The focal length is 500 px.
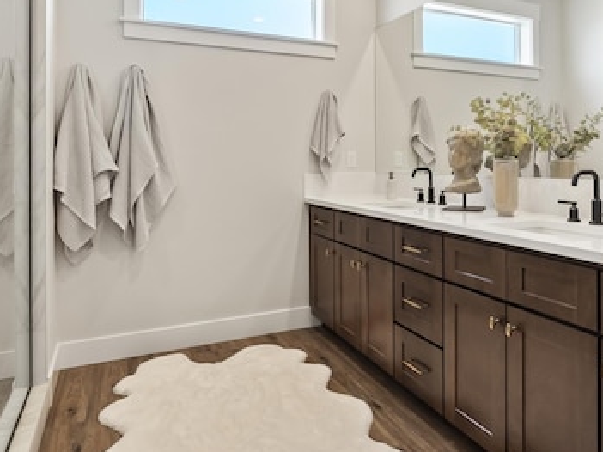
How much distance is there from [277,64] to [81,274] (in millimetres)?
1707

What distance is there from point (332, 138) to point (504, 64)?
1.23 m

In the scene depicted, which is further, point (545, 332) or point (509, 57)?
point (509, 57)

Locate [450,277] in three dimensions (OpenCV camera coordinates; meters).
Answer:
(0.59, 0.20, 1.93)

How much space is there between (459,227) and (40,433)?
72.6 inches

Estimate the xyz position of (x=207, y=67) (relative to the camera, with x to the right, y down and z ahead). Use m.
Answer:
(-0.57, -0.98, 3.06)

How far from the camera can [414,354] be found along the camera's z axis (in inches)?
87.4

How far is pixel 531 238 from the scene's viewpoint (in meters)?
1.53

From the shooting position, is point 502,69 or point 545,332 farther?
point 502,69

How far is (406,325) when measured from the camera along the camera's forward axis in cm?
227

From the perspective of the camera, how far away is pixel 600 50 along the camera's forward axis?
1903 millimetres

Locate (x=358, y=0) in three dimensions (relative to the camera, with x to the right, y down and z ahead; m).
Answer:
(0.41, -1.60, 3.40)

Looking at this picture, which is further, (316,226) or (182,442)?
(316,226)

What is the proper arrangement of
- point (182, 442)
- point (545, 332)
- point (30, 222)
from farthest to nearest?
1. point (30, 222)
2. point (182, 442)
3. point (545, 332)

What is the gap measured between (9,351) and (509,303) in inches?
74.9

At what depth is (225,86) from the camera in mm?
3111

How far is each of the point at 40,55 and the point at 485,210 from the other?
7.41ft

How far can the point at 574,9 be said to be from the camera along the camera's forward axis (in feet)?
6.59

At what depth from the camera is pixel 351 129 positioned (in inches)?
136

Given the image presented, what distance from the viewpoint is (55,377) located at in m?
2.77

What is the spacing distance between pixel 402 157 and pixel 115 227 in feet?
5.89

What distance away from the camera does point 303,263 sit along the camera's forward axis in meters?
3.43

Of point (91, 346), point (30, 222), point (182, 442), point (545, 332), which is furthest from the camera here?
point (91, 346)
